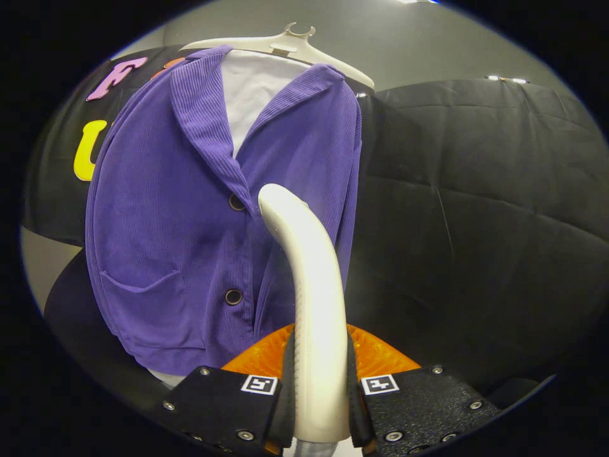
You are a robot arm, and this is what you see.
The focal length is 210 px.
The distance between the lens and the garment steamer @ (314, 298) is 11 cm.
The actual distance between the white shirt @ (254, 89) and the garment steamer @ (314, 298) is close to 28 cm.
The z-distance from the camera to the white shirt @ (254, 89) is 20 cm.
